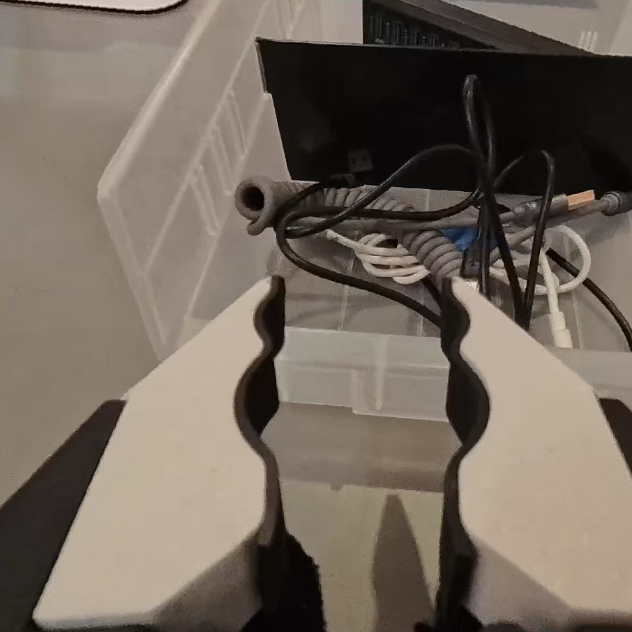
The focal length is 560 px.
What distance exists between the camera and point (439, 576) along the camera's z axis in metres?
0.178

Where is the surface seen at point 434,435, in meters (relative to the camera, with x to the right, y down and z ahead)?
(0.047, 0.047, 0.210)

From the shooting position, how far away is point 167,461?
0.083 m

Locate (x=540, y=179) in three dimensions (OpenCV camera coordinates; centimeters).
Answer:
(11.5, -6.7, 27.6)

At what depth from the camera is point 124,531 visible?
0.239 feet

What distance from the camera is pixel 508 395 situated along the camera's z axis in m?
0.090

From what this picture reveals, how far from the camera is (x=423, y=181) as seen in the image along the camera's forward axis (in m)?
0.290

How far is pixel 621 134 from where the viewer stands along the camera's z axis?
252 mm

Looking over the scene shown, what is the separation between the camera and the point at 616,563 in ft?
0.206

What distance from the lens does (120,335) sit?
10.03 inches

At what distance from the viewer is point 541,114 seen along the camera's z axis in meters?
0.252
